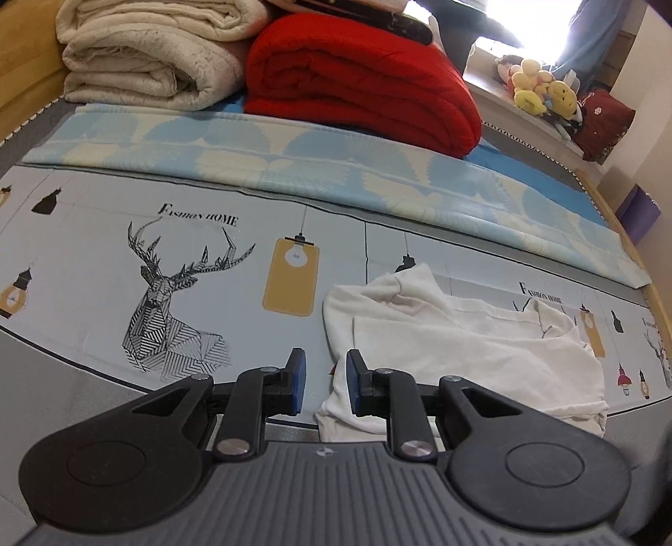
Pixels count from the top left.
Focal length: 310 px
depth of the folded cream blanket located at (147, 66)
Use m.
The depth is 0.496 metres.
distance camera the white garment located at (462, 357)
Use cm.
It's about 35.1 centimetres away.
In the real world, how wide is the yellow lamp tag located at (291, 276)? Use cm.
The yellow lamp tag located at (291, 276): about 6.0 centimetres.
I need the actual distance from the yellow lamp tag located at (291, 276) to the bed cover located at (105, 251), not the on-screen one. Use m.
Somewhere around 0.256 metres.
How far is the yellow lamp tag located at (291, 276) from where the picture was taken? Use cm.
The yellow lamp tag located at (291, 276) sits about 38.5 centimetres away.
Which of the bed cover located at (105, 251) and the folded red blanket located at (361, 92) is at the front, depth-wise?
That would be the bed cover.
